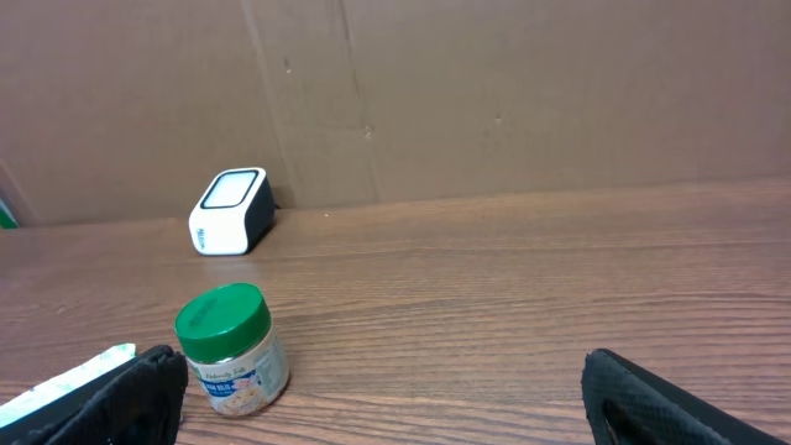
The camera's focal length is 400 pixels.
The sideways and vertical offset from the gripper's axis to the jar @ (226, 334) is 11.6 cm to the left and 11.7 cm down.
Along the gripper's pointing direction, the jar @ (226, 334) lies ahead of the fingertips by 14.8 cm.
